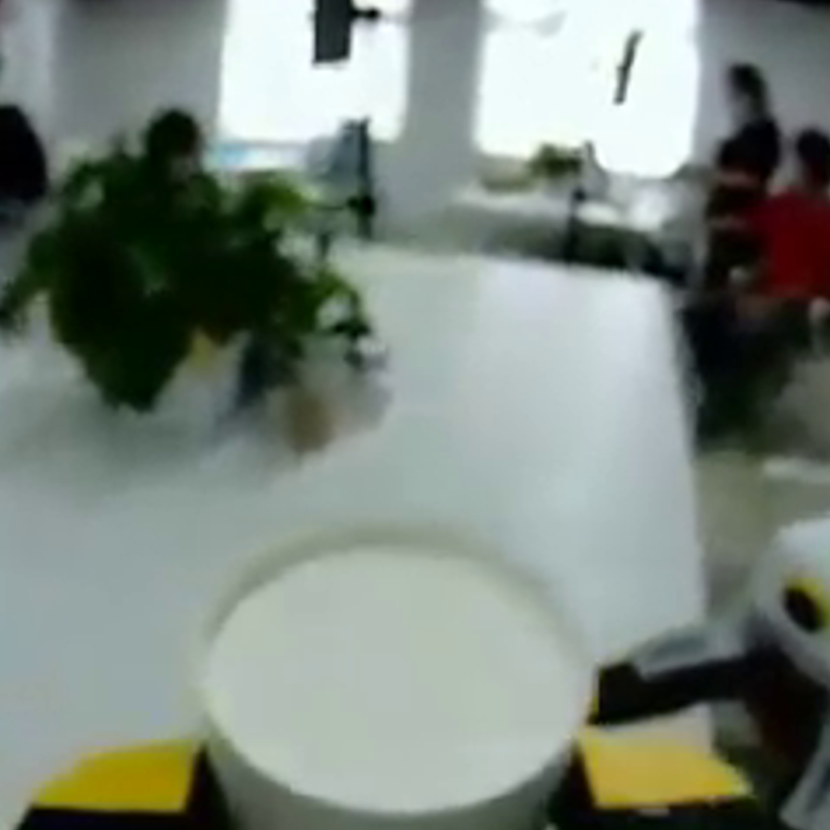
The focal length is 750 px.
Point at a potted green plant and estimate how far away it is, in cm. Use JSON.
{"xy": [180, 274], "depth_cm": 69.3}
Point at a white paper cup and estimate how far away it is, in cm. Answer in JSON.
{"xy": [383, 772], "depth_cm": 7.9}
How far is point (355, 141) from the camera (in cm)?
216.8
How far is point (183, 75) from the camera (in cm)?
555.2
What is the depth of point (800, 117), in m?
4.279
